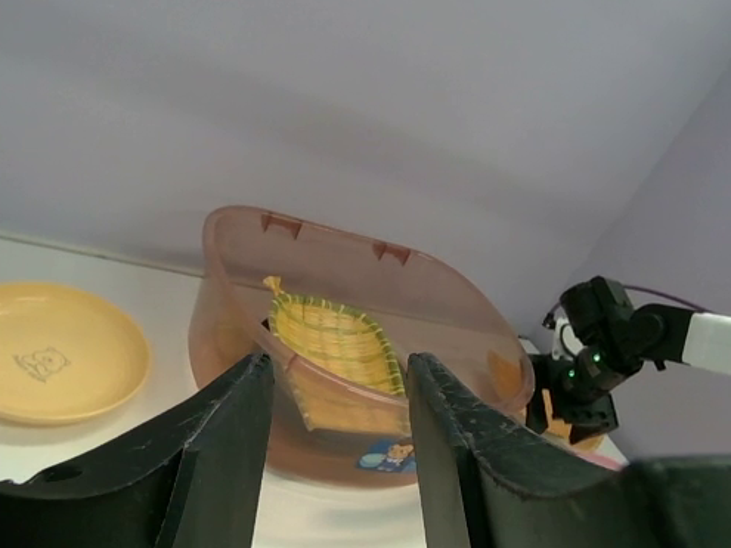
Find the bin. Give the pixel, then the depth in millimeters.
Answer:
[458,321], 828 millimeters

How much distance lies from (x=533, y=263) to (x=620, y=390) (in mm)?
275

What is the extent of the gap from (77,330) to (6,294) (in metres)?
0.078

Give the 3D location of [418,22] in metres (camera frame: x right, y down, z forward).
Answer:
(0.068, -0.322, 0.755)

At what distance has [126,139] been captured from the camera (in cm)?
71.1

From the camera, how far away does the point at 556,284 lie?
1.145m

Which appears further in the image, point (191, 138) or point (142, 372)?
point (191, 138)

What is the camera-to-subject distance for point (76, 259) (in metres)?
0.730

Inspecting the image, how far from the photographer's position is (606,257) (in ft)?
3.605

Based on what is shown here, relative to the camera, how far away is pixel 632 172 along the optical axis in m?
1.037

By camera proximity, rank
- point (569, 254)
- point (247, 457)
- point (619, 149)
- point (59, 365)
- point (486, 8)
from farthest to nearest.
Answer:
1. point (569, 254)
2. point (619, 149)
3. point (486, 8)
4. point (59, 365)
5. point (247, 457)

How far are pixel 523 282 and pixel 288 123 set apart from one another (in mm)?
569

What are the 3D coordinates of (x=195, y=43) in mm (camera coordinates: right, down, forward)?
(-198, -268, 679)

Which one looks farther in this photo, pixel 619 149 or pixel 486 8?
pixel 619 149

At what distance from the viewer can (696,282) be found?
944 mm

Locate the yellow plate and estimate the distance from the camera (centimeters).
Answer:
[37, 350], 57.0 centimeters

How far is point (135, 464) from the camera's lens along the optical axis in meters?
0.076

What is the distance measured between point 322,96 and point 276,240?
0.648 feet

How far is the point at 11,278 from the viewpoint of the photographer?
2.127ft

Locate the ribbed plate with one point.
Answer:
(335, 336)
